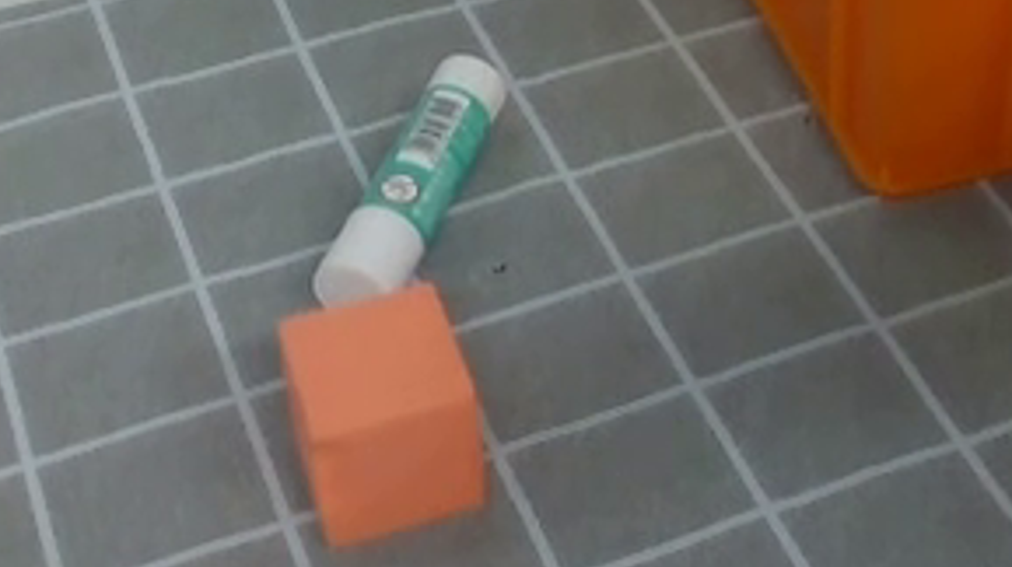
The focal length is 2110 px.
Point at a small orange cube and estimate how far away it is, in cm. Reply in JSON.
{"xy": [379, 376], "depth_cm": 45.9}
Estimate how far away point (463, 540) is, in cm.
46.8
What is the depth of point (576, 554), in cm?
46.4
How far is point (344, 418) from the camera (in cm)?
45.0
